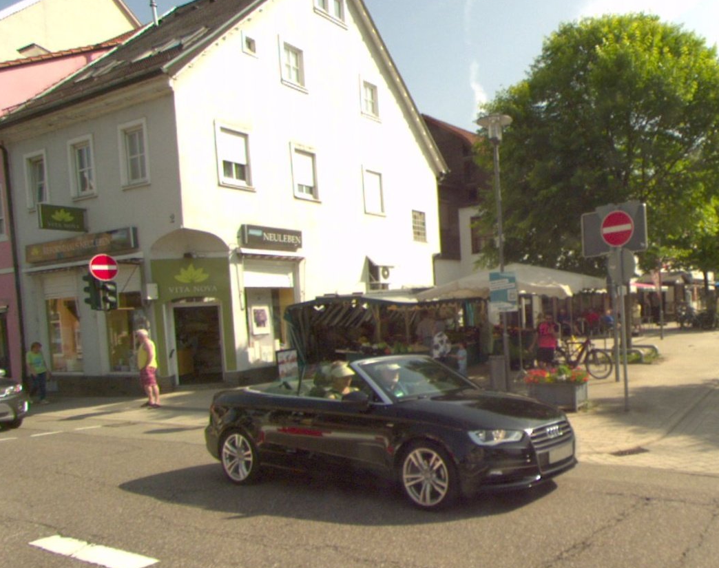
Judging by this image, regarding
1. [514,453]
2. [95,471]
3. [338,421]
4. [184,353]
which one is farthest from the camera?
[184,353]

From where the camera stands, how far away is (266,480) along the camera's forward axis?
675 centimetres

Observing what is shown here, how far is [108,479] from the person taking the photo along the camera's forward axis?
9.10 metres

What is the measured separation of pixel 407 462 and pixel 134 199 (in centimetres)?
1384

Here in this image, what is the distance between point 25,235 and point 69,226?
121 inches

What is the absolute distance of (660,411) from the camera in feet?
33.9

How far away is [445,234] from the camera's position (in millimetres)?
28105

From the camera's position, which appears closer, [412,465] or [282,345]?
[412,465]

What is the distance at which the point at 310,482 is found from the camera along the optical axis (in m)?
6.25

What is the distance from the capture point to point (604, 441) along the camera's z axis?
8542mm

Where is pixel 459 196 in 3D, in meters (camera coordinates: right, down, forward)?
(4.84, -4.00, 28.92)

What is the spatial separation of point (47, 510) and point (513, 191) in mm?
11576

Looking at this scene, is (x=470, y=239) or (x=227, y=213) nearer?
(x=227, y=213)

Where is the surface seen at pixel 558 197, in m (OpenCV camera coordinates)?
(4.92, -2.15, 14.79)

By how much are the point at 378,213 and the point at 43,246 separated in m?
9.49

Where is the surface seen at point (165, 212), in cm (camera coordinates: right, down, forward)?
(-423, -161, 1698)

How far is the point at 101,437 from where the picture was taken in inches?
521

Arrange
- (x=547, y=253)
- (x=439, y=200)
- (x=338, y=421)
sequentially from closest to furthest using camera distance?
(x=338, y=421) < (x=547, y=253) < (x=439, y=200)

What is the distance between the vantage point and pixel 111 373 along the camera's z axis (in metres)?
18.8

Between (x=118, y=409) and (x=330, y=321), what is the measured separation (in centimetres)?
578

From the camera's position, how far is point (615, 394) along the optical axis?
12.5 meters

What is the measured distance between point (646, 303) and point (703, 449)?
30578mm

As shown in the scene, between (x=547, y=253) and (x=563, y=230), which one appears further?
(x=547, y=253)
